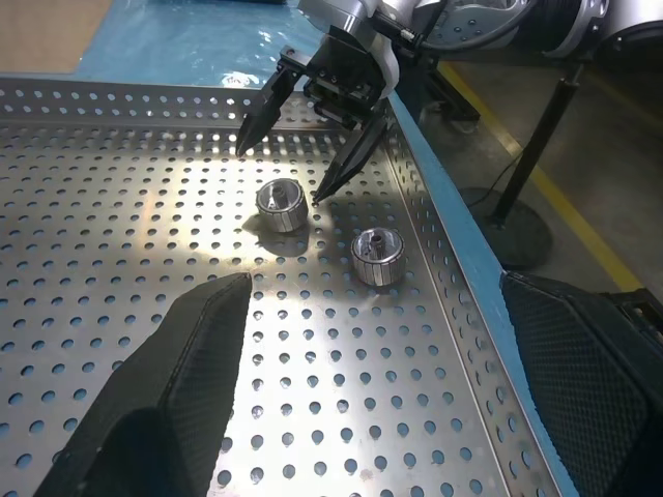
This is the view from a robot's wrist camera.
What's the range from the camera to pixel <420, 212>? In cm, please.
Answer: 30.1
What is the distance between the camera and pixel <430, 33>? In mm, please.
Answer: 309
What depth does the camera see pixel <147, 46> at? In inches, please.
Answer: 18.5
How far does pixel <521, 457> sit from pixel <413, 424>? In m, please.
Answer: 0.051
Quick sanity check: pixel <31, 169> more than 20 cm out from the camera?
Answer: Yes
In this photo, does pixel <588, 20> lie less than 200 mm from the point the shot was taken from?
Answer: No
